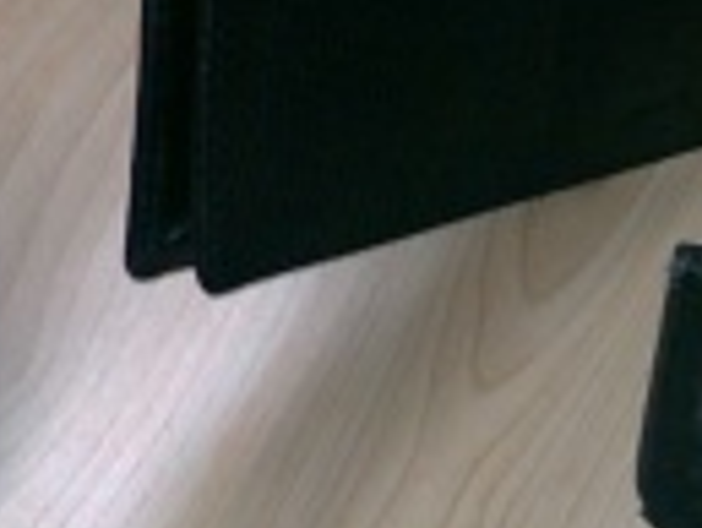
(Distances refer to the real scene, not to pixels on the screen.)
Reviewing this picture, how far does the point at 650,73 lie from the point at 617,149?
0.018 m

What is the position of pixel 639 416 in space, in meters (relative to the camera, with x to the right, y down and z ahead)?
(0.062, 0.034, 0.294)

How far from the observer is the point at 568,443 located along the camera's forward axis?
287mm

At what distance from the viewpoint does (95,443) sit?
26.2 centimetres

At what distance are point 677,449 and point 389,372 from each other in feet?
0.611

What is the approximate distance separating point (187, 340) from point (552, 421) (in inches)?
3.30

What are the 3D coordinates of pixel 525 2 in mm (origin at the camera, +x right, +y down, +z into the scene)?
(31, -50, 241)

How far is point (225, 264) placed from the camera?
0.201 meters

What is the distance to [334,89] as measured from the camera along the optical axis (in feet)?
0.681

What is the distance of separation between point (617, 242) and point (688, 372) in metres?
0.222

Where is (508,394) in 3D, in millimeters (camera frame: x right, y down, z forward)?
(34, 30, 290)

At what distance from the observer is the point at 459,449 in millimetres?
280

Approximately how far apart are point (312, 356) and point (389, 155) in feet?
0.246

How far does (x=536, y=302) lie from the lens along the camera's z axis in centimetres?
30.5

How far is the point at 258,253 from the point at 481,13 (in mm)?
65

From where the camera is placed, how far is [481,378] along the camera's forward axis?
29.1cm

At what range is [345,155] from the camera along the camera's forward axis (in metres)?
0.215

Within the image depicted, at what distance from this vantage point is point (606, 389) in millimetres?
296
